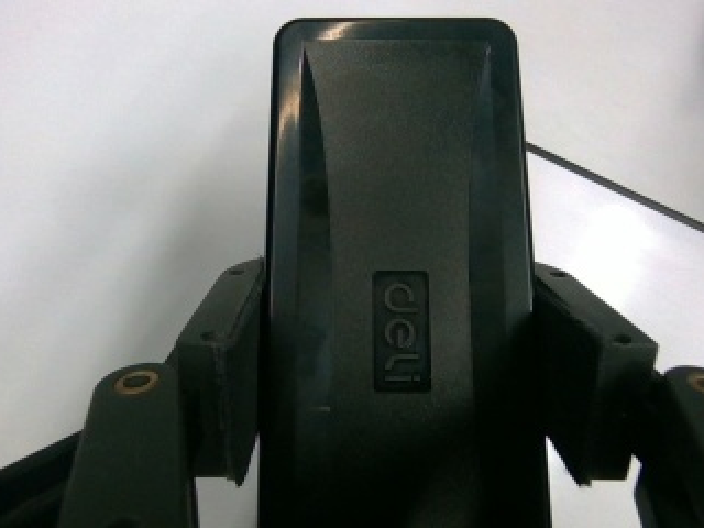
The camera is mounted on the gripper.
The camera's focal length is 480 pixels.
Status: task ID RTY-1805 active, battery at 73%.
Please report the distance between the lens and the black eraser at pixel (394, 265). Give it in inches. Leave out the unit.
3.1

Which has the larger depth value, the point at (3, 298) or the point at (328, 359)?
point at (3, 298)

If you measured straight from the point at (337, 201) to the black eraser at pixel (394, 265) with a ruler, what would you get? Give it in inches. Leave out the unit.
0.6

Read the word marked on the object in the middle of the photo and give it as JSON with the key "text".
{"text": "deli"}

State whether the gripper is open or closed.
The gripper is partly open, with its jaws closed against the sides of a black object.

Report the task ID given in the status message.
The task ID is RTY-1805.

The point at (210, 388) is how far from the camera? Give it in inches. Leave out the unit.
2.6

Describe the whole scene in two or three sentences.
A black, rounded rectangular object with a recessed label sits between the two dark jaws of a gripper. Behind it is a plain, pale surface with a bright reflection on the right. A thin dark line crosses the surface at the right.

